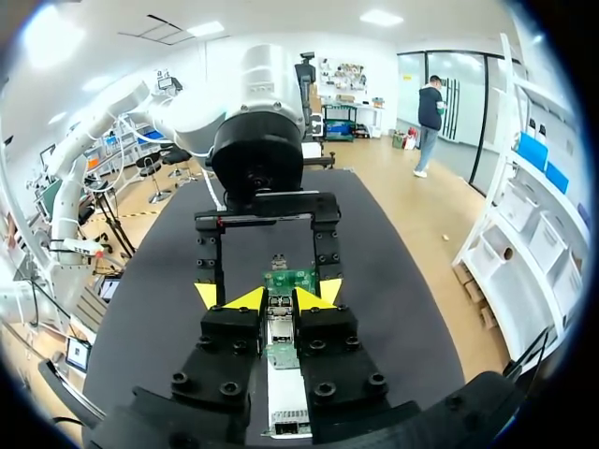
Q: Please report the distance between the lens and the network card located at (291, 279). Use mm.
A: Roughly 181 mm.
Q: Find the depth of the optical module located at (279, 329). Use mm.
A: Roughly 112 mm from the viewpoint.
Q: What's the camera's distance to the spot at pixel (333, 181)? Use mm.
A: I'd say 648 mm.
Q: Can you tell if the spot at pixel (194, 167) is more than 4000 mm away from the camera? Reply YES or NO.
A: NO
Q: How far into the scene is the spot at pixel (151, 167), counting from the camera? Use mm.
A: Roughly 1987 mm.
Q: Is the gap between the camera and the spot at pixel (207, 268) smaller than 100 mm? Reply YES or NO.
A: NO
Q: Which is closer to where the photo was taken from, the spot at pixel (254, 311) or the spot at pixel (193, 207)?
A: The spot at pixel (254, 311) is in front.
